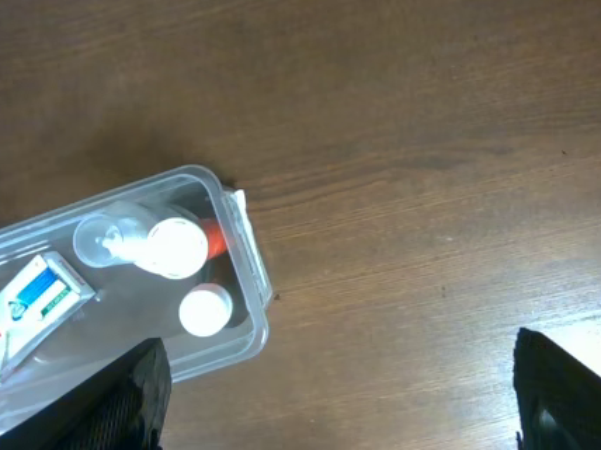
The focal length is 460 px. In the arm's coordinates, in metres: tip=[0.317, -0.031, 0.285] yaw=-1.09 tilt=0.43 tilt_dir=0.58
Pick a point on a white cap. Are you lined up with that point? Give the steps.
White cap: at (207, 304)
Going straight down, the gripper lands at: (340, 237)
Gap right in the image ~ -0.080 m
Gap up in the image ~ -0.033 m
Image right, in the arm's axes = (cos(yaw), sin(yaw)) = (cos(-1.09), sin(-1.09)) = (0.462, -0.887)
Image up, in the arm's axes = (-sin(yaw), cos(yaw)) = (0.887, 0.462)
Move = gap right * image right + gap up * image up = -0.080 * (0.462, -0.887) + (-0.033) * (0.887, 0.462) = (-0.066, 0.056) m
Target = tip + move = (0.317, -0.031) + (-0.066, 0.056) = (0.251, 0.025) m
Distance to move = sqrt((-0.066)**2 + 0.056**2) = 0.087 m
Lined up (within 0.02 m)? 0.087 >= 0.02, so no
